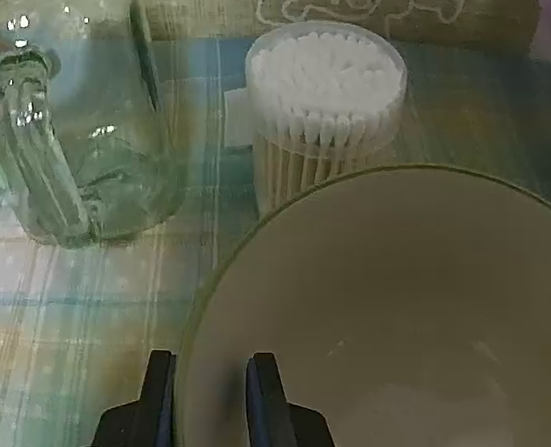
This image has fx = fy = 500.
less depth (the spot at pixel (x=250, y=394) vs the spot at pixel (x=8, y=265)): the spot at pixel (x=250, y=394)
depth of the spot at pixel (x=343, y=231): 5.4 inches
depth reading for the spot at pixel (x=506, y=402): 5.6 inches
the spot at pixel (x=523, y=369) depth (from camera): 5.5 inches
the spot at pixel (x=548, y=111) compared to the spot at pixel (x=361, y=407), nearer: the spot at pixel (x=361, y=407)
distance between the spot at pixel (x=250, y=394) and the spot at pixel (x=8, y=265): 6.1 inches
